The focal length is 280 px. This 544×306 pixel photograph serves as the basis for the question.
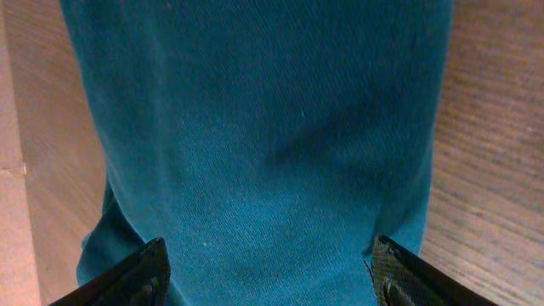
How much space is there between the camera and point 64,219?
1.118ft

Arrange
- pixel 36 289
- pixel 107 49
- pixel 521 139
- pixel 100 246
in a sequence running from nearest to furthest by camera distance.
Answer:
pixel 521 139 < pixel 107 49 < pixel 100 246 < pixel 36 289

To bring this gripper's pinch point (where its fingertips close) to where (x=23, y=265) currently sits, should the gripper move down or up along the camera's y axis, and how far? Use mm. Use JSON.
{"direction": "down", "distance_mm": 145}

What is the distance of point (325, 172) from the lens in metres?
0.099

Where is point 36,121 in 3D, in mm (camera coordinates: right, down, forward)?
(-278, -38, 321)

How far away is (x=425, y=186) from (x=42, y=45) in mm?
354

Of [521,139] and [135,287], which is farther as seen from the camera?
[521,139]

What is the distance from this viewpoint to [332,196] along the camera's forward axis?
0.100m

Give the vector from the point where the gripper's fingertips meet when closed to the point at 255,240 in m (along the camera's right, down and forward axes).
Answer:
(-0.006, 0.002, 0.019)

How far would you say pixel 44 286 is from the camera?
1.471 ft

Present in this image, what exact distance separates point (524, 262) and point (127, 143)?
173 mm

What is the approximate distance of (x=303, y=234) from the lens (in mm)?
107

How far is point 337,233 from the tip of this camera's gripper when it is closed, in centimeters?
2.7

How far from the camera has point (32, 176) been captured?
1.211 feet

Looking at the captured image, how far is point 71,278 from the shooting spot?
0.370 m

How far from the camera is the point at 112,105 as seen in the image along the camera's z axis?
133mm

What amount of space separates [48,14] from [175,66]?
238mm

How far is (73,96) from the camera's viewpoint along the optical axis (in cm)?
25.9

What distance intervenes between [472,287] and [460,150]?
0.189ft

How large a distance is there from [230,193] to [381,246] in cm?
5.9

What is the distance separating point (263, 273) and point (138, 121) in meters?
0.088

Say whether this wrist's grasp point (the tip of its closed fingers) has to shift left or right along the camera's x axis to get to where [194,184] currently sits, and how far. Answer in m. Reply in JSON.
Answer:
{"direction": "left", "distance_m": 0.033}

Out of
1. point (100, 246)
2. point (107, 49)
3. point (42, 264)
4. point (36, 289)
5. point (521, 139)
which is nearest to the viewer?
point (521, 139)

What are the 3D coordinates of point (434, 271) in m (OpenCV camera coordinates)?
(0.040, 0.029, 0.068)

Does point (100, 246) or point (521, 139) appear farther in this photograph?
point (100, 246)

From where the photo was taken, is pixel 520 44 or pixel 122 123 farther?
pixel 122 123

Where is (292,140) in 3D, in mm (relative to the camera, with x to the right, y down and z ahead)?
(7, -5, 98)
